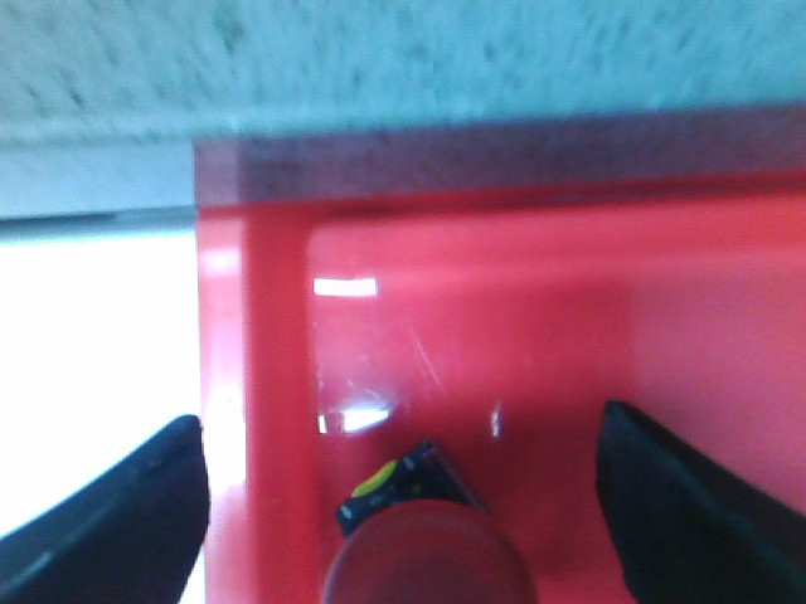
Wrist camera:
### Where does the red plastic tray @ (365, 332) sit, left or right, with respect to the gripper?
That's left.

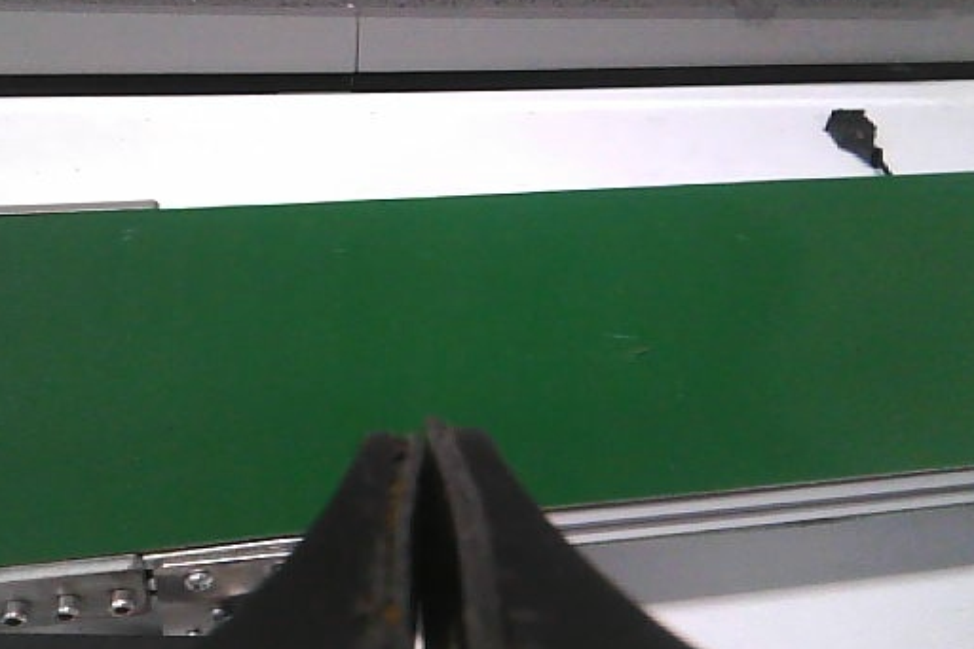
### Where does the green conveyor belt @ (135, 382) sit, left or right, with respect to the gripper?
That's left.

